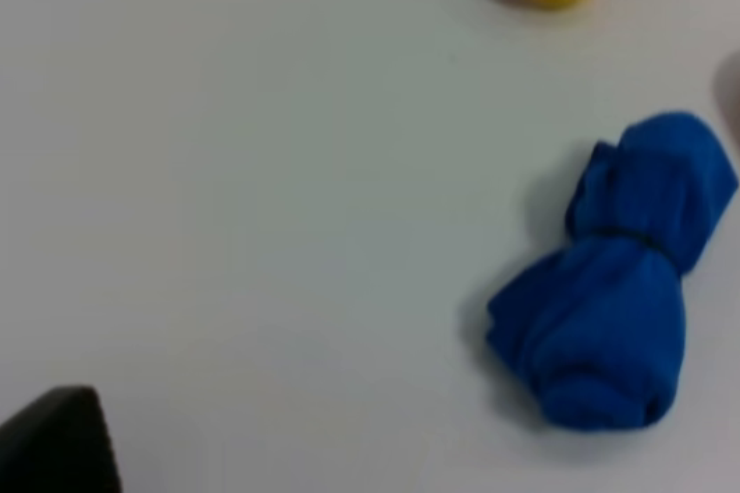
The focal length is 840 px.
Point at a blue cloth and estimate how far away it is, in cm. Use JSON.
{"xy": [589, 329], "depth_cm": 35.5}
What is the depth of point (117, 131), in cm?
46.3
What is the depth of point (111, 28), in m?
0.509
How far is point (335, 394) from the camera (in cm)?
38.4
